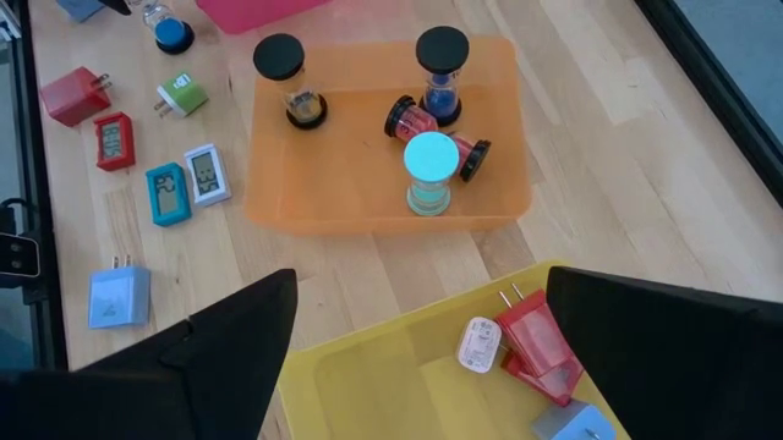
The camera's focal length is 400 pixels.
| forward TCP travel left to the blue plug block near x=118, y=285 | 24.0cm |
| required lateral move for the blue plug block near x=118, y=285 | left |
